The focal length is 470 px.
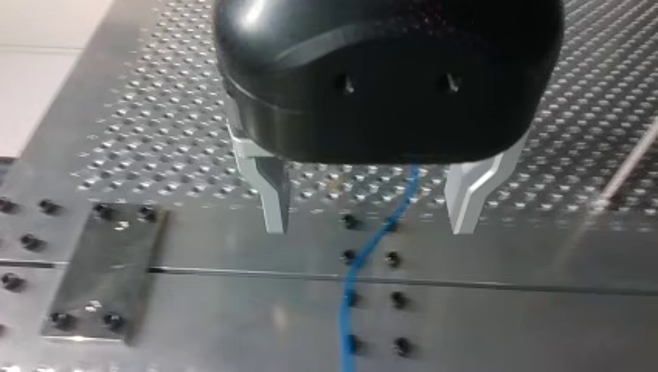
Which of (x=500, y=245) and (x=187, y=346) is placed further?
(x=500, y=245)

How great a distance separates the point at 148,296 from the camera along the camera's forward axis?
294 millimetres

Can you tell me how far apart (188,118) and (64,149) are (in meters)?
0.098

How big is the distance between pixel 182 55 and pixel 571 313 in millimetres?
401

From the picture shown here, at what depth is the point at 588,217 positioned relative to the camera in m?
0.351

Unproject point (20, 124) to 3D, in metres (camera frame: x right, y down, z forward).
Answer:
(-0.896, -0.218, 1.351)

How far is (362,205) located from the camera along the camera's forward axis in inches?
13.77

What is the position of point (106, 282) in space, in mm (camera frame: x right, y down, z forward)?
(-142, 51, 295)

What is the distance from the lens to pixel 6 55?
1.561 metres

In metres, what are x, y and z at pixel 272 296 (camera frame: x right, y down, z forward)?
(-0.039, 0.061, 0.298)

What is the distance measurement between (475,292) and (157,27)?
40.7 centimetres

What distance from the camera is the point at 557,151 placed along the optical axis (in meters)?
0.397

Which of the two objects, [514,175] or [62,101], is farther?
[62,101]

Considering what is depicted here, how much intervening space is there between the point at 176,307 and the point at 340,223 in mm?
122

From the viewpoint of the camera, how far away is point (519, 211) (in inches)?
13.86

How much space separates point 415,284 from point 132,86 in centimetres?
31.0

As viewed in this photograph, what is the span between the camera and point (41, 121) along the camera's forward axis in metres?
0.391

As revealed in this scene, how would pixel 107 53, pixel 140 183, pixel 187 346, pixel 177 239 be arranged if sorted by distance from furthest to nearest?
pixel 107 53
pixel 140 183
pixel 177 239
pixel 187 346

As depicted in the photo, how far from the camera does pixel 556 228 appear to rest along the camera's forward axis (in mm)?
343

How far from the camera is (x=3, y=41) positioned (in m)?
1.543

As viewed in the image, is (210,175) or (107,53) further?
(107,53)

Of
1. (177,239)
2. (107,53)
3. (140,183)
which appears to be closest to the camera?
(177,239)

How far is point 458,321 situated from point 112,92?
0.347 meters
